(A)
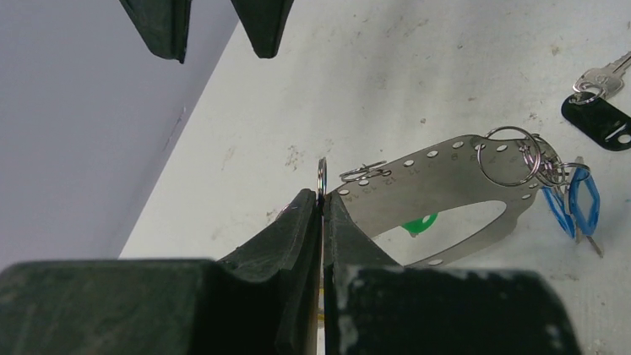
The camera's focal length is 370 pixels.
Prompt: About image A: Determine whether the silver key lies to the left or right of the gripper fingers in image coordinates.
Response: Right

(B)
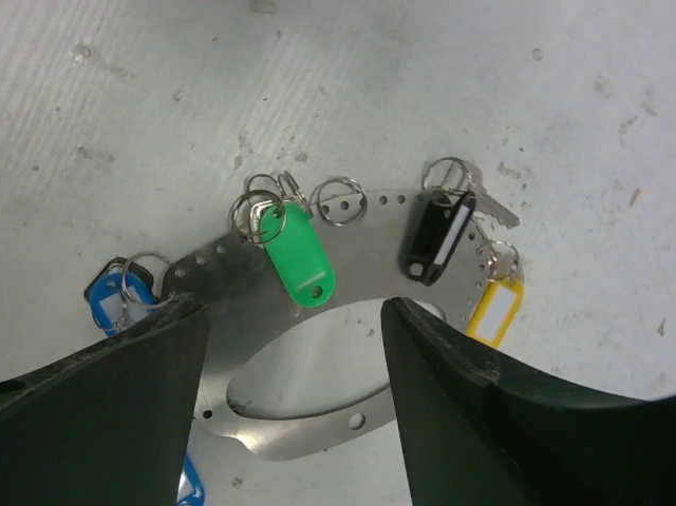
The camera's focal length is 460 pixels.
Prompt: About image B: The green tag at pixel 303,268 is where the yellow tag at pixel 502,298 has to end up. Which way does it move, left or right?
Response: Left

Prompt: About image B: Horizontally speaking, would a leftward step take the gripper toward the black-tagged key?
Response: No

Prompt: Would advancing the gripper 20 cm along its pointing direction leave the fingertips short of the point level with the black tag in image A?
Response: No

